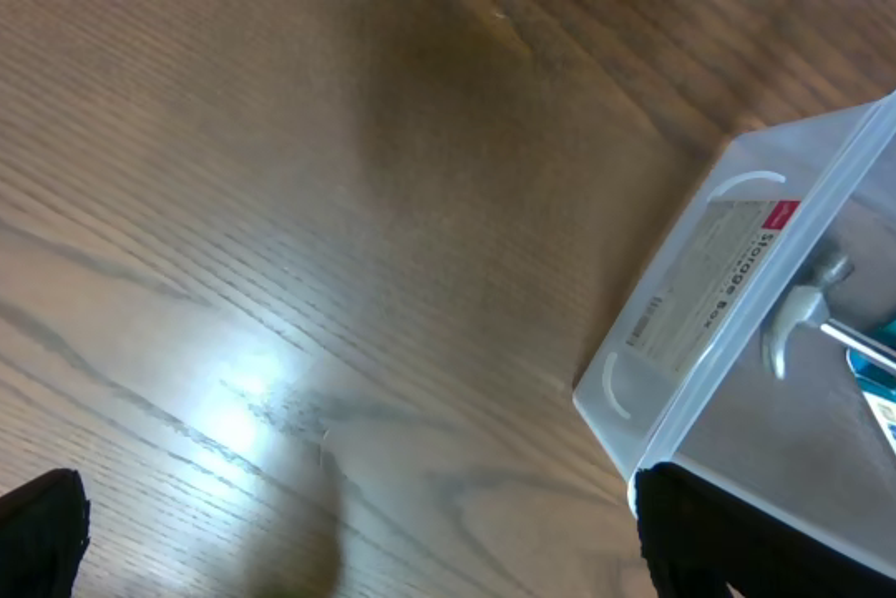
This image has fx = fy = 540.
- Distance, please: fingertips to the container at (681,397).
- About 0.150 m straight-line.
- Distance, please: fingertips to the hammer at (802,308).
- About 0.296 m straight-line.
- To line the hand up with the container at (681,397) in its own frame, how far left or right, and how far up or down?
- It's 0.110 m right and 0.046 m down.
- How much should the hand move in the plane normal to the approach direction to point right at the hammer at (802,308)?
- Move 0.225 m right and 0.057 m down.
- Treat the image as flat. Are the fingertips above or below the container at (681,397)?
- The fingertips appear below the container at (681,397) in the image.
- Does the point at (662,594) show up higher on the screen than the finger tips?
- No.
